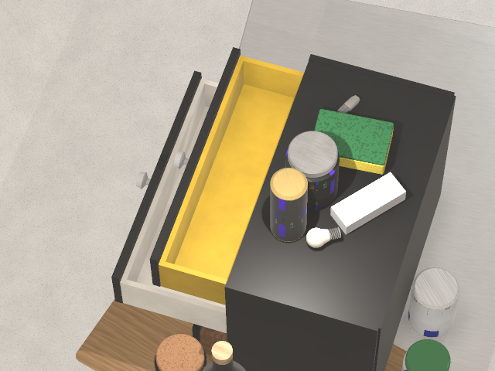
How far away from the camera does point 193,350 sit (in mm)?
2984

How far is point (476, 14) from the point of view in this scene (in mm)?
4304

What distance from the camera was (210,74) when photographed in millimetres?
4235

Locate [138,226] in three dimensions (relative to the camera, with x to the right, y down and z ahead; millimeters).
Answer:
(-167, 62, 3026)

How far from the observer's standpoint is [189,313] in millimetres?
3013

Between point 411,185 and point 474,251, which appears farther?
point 474,251

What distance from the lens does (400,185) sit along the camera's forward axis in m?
2.899

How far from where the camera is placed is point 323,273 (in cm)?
285.7

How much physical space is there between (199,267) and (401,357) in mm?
382

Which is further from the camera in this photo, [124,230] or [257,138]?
[124,230]

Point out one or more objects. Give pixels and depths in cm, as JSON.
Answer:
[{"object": "jar", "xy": [315, 166], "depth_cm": 281.7}, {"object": "plug", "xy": [349, 104], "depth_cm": 298.2}]

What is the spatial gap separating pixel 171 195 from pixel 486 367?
0.568m

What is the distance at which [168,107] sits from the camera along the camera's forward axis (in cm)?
419.6

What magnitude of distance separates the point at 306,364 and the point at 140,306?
0.902ft

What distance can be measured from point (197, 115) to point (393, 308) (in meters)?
0.486

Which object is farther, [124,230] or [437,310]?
[124,230]

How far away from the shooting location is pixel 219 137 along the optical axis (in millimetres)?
3051

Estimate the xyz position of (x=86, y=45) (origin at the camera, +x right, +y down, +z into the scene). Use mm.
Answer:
(-349, -304, 4275)
